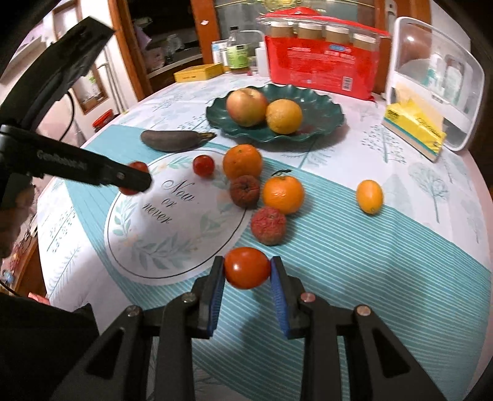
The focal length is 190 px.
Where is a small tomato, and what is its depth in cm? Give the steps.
Pixel: (246, 266)
Edges: (245, 246), (249, 289)
Apparent size = √((249 - 245)² + (289 - 246)²) = 43 px
Physical size ≈ 2.6 cm
Distance from the camera = focal length × physical size / apparent size = 190 × 2.6 / 43 = 11.5 cm
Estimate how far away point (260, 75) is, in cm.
50.2
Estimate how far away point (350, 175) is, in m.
0.205
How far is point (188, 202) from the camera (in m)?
0.206
